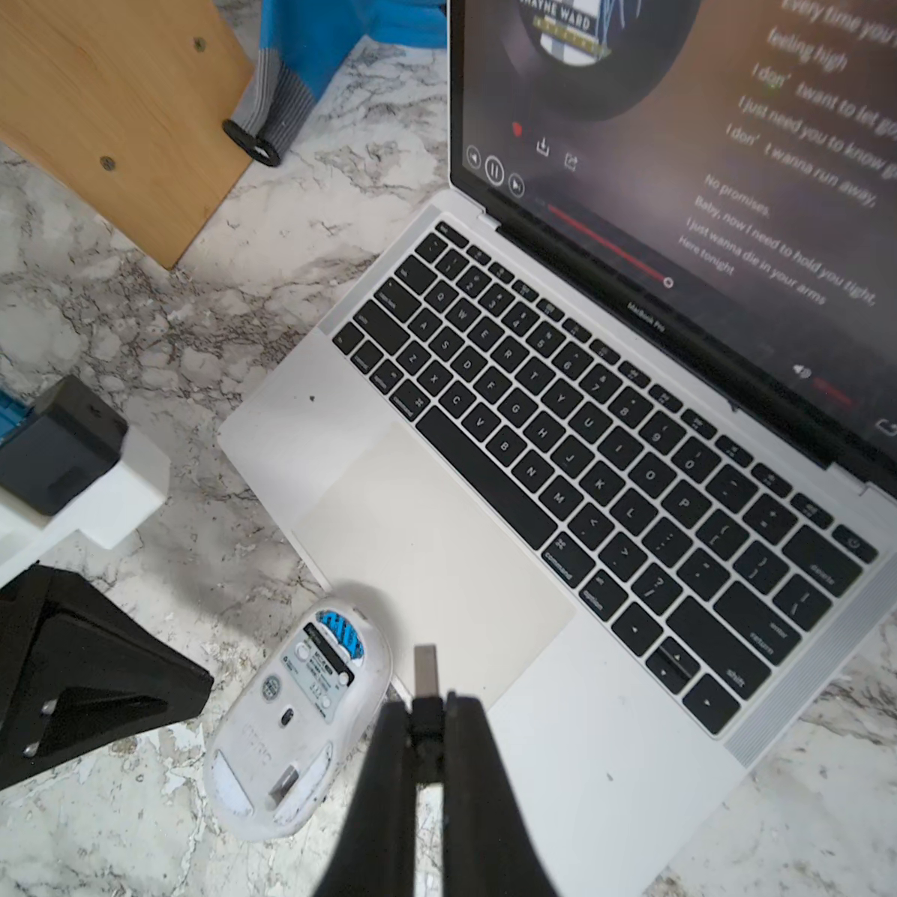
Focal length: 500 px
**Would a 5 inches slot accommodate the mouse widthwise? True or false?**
true

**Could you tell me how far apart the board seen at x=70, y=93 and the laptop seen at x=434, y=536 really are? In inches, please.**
13

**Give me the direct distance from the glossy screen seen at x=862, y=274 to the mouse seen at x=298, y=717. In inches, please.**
11

